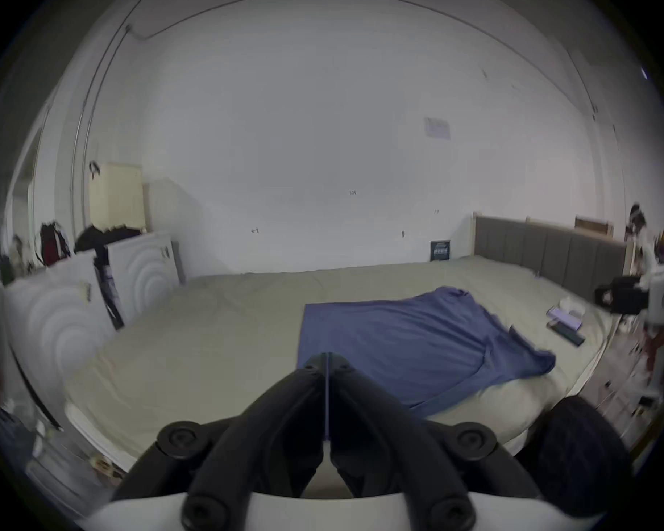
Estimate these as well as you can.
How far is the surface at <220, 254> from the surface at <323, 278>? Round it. roughly 0.8 metres
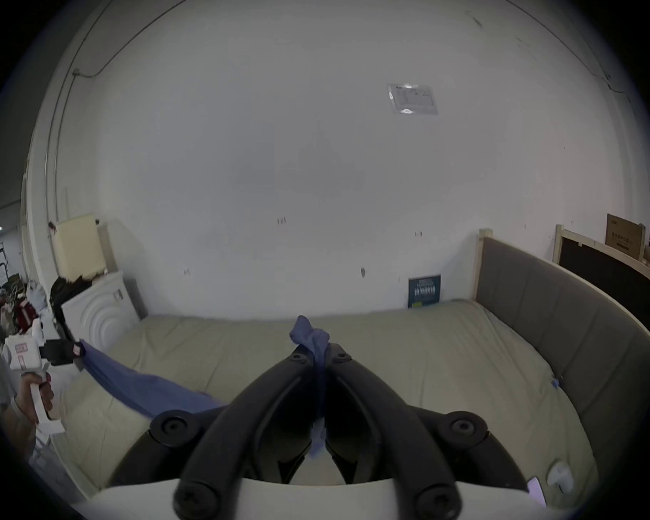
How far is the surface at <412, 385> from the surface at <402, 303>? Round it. roughly 0.5 metres
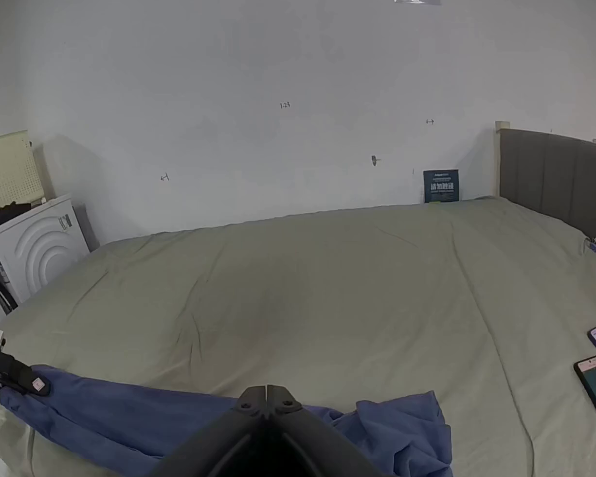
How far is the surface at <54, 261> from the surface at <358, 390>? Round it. roughly 1.5 metres
